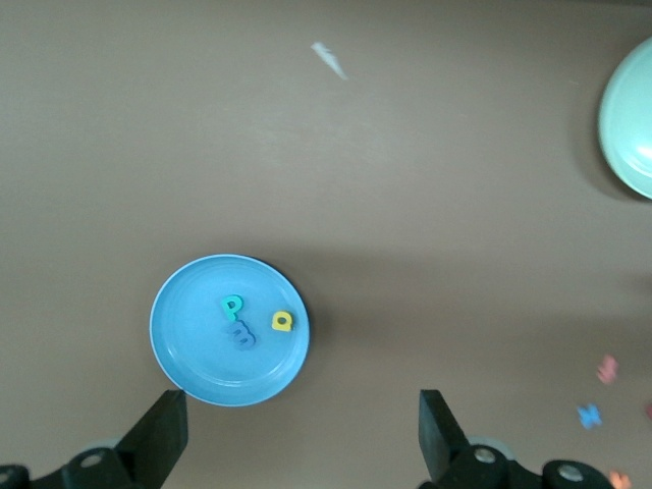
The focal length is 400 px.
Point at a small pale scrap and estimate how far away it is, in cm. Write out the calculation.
Location: (330, 57)
Opposite edges: (313, 42), (348, 77)
Apparent size = sqrt((348 - 313)^2 + (77 - 42)^2) = 49 px
Physical size ≈ 5.7 cm
Distance from the camera = focal length * physical size / apparent size = 400 * 5.7 / 49 = 46.5 cm
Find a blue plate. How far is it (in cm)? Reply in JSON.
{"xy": [182, 346], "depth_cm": 50.8}
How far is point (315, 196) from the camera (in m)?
0.492
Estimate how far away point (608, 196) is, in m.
0.497
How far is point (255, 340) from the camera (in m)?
0.510
